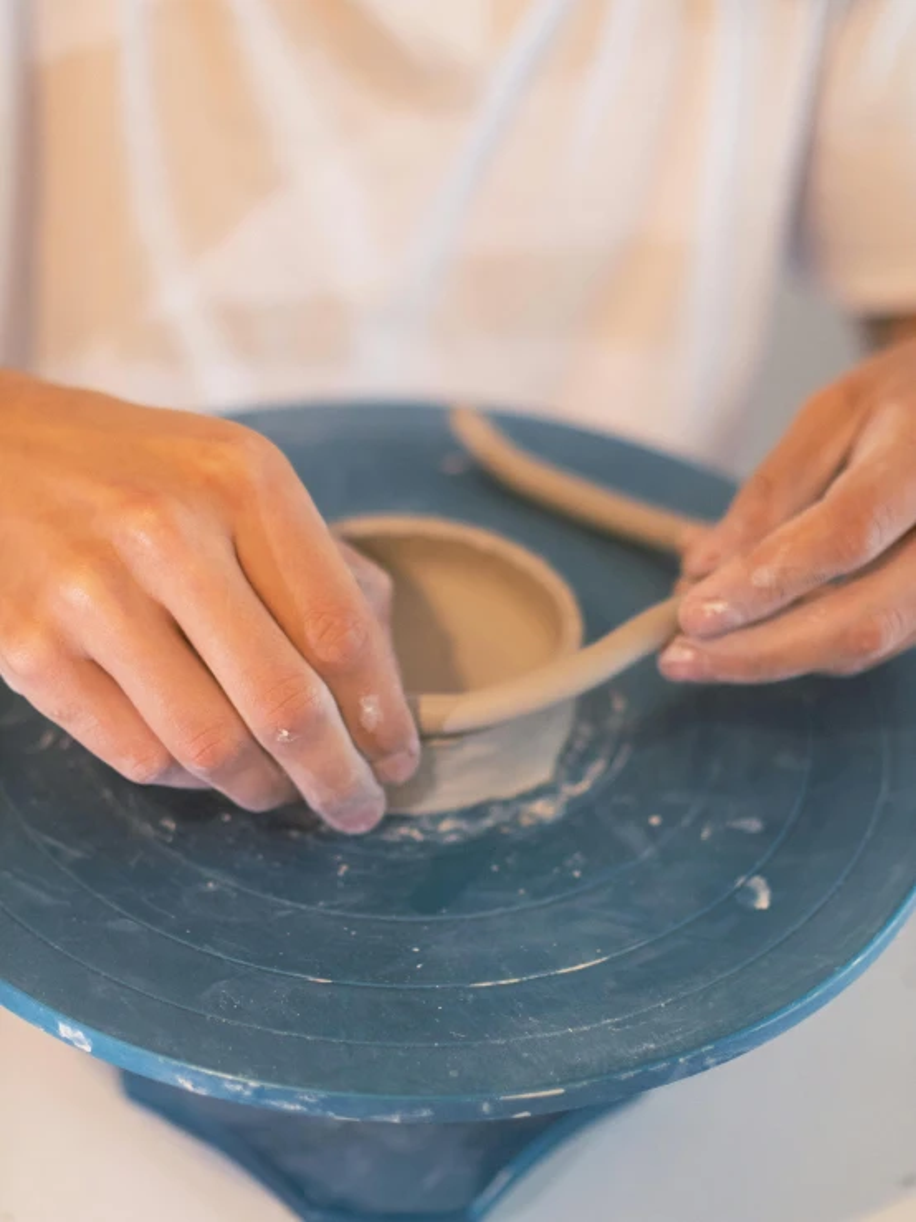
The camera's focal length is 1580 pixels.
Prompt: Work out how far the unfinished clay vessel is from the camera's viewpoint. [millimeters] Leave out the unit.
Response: 468

